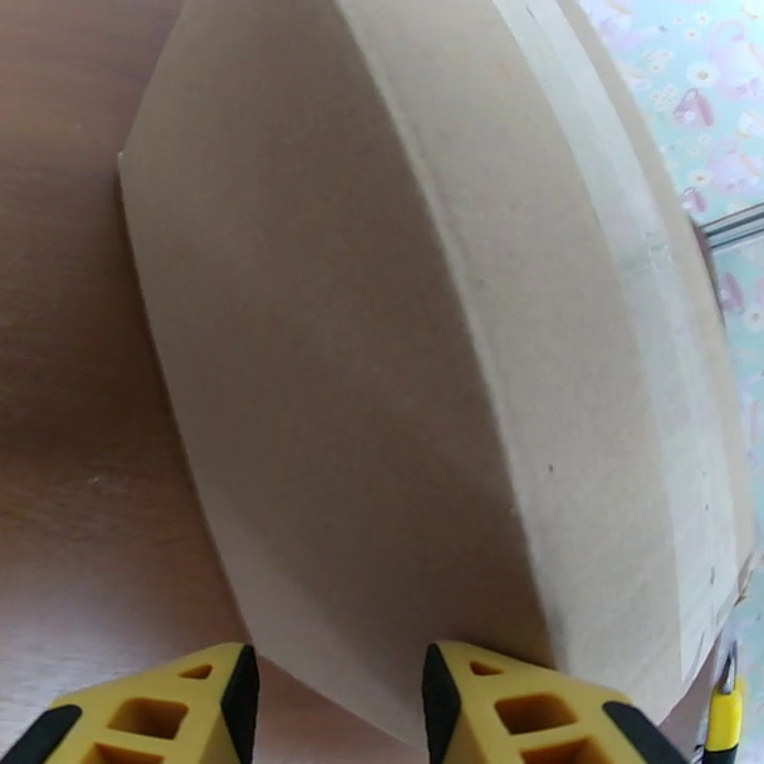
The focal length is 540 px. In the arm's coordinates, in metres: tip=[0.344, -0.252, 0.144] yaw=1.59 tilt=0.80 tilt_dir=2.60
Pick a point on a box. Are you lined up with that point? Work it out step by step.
Box: at (411, 351)
Going straight down, the gripper lands at: (190, 562)
Offset right in the picture ~ 0.000 m
Offset up in the picture ~ 0.053 m
Picture right, in the arm's axes = (cos(yaw), sin(yaw)) = (cos(1.59), sin(1.59)) = (-0.019, 1.000)
Picture up, in the arm's axes = (-sin(yaw), cos(yaw)) = (-1.000, -0.019)
Move = offset right * picture right + offset up * picture up = 0.000 * (-0.019, 1.000) + 0.053 * (-1.000, -0.019) = (-0.053, -0.001) m
New position = tip + move = (0.344, -0.252) + (-0.053, -0.001) = (0.291, -0.253) m
Distance to move = sqrt((-0.053)**2 + (-0.001)**2) = 0.053 m
Lined up (within 0.02 m)? 0.053 >= 0.02, so no
